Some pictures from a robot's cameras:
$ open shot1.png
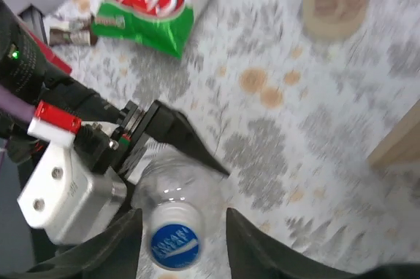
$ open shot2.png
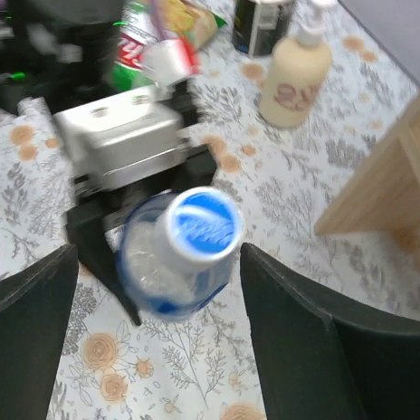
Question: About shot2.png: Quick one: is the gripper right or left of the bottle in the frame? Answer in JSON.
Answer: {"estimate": "left"}

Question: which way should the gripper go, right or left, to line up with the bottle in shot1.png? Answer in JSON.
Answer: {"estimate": "right"}

